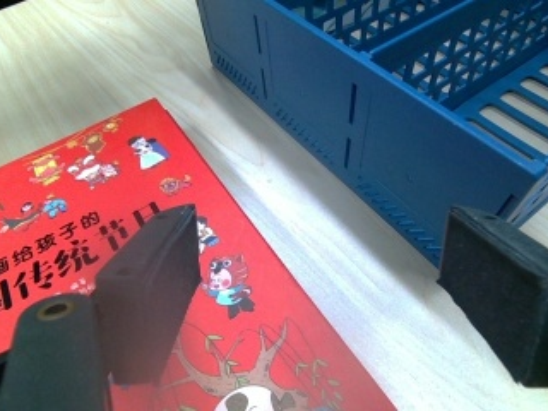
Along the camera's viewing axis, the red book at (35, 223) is 20 cm out.
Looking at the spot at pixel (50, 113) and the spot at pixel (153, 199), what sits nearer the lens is the spot at pixel (153, 199).
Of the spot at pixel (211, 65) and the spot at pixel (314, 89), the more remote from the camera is the spot at pixel (211, 65).
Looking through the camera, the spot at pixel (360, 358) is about 17 cm away.
